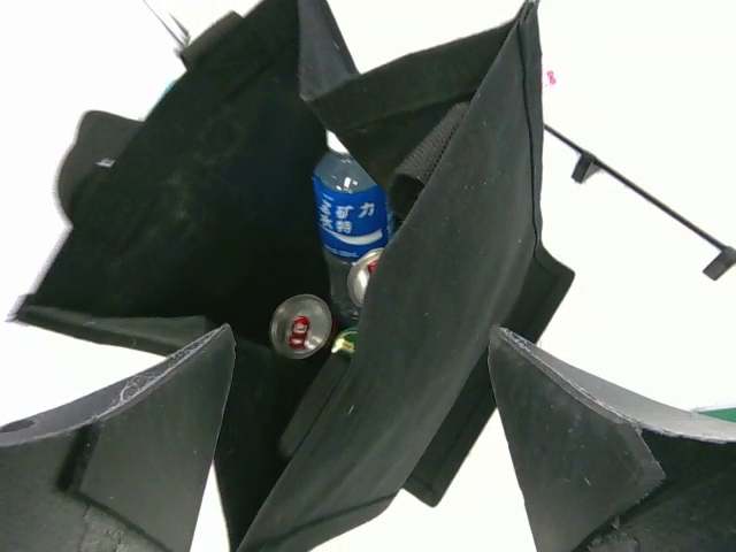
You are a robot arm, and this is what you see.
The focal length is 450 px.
Find the distance between the surface at (x=142, y=446) and the camera. Give it in inches. Close to 3.5 inches.
Determine whether the surface at (x=167, y=324) is positioned farther from the camera than the surface at (x=598, y=259). Answer yes or no. No.
In the actual world, the surface at (x=437, y=173) is how far from the surface at (x=357, y=105) in inches? Approximately 2.7 inches.
Using depth, how far is the surface at (x=598, y=259) from the surface at (x=142, y=446) in inches? Around 16.7 inches, point to point.
Estimate depth: the surface at (x=357, y=105). Give it in inches. The depth is 8.6 inches.
camera distance: the surface at (x=656, y=458) less than the surface at (x=604, y=313)? Answer yes or no. Yes.
